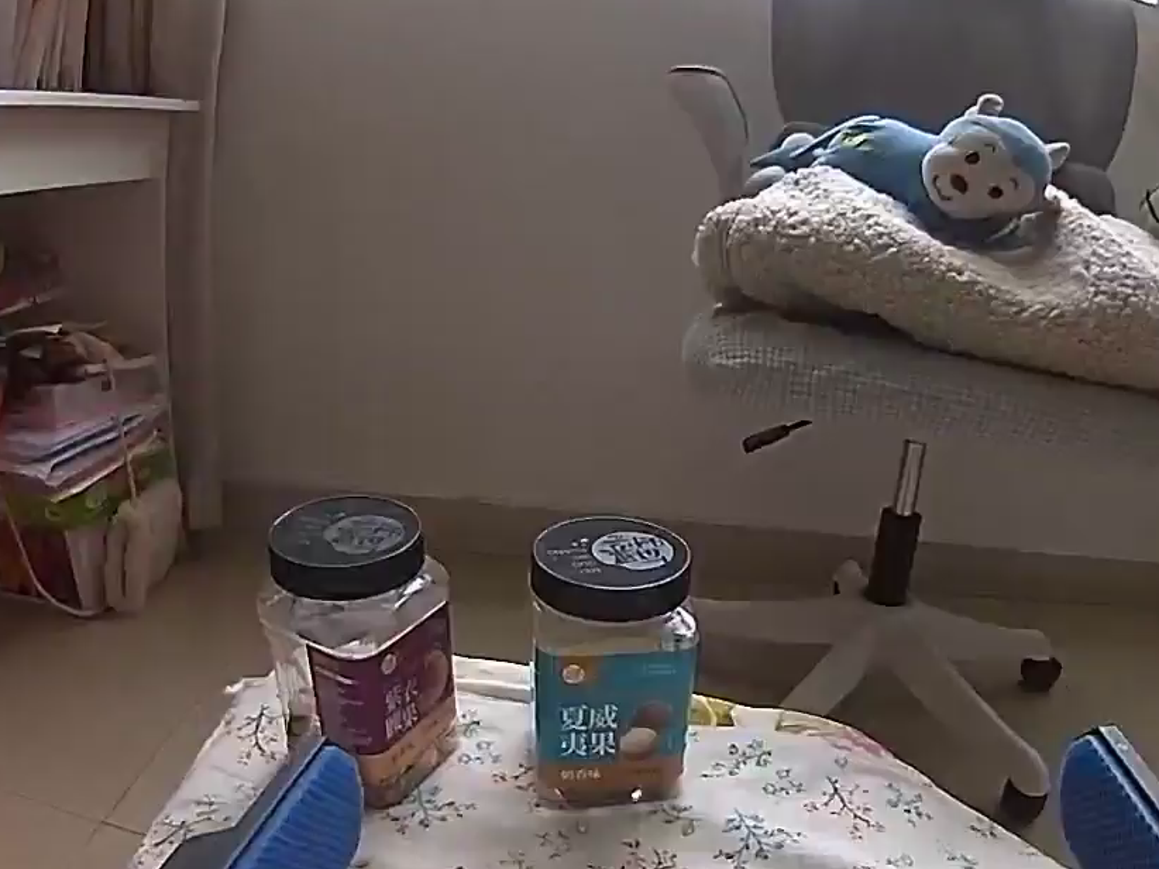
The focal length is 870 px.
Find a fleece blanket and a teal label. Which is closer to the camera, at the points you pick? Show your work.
Fleece blanket: pixel (1092, 304), depth ~ 67.2 cm
Teal label: pixel (605, 717), depth ~ 48.8 cm
Comparison: 48.8 < 67.2
Answer: teal label
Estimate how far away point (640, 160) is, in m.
1.238
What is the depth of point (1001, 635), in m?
1.129
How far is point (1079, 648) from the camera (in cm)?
132.1
